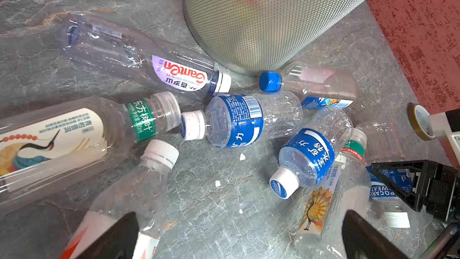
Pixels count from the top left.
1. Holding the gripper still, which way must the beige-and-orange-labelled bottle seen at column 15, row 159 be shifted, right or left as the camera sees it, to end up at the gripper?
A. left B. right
B. right
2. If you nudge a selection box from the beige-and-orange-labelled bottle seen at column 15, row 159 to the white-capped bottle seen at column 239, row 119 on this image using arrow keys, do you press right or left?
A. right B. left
A. right
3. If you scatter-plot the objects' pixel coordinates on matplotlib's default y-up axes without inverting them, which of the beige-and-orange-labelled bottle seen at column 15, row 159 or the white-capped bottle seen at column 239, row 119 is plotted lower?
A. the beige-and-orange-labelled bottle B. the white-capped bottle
B. the white-capped bottle
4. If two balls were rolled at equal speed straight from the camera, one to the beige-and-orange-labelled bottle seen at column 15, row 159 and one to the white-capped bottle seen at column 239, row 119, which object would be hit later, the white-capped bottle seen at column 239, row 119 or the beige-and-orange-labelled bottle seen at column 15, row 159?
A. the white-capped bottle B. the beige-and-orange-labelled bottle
A. the white-capped bottle
